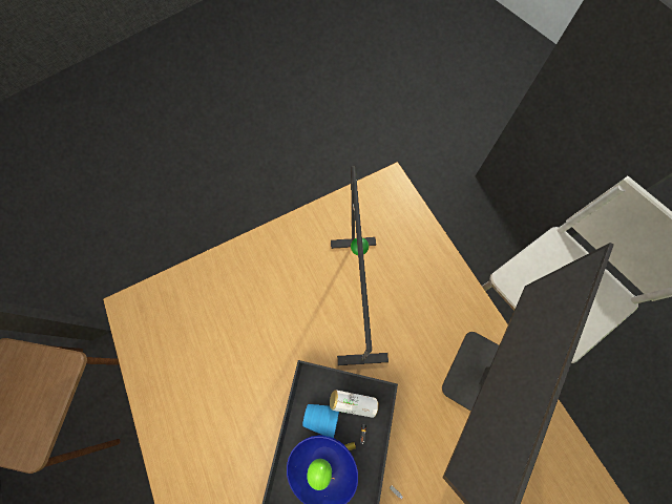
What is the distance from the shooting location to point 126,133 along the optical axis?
2.340 m

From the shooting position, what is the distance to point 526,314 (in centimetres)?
91.7

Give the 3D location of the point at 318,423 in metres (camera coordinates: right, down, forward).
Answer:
(-0.048, 0.479, 0.936)

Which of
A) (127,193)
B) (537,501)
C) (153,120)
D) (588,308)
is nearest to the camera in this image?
(588,308)

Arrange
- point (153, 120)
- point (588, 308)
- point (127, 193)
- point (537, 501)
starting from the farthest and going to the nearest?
point (153, 120) → point (127, 193) → point (537, 501) → point (588, 308)

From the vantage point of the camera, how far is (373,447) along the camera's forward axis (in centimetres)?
97.8

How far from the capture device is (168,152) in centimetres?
226.8

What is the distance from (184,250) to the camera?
201.8 centimetres

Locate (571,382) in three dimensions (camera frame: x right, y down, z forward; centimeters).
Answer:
(117.4, 65.1, 167.0)

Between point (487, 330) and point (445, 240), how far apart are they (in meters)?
0.326

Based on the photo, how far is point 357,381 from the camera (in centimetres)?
104.1

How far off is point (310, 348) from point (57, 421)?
107.4 centimetres

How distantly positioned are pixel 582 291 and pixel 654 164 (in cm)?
79.1

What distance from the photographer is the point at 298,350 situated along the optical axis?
3.559ft

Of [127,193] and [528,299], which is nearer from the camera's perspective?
[528,299]

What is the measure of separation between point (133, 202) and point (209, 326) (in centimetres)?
145.9

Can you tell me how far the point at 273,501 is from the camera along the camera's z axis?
3.101 feet

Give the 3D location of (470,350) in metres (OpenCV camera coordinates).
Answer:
(0.422, 0.307, 1.049)

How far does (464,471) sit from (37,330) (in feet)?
5.910

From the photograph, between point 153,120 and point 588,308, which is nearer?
point 588,308

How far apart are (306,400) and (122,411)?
4.200 feet

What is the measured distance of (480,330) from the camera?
1078mm

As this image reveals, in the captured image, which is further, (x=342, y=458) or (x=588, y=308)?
(x=342, y=458)
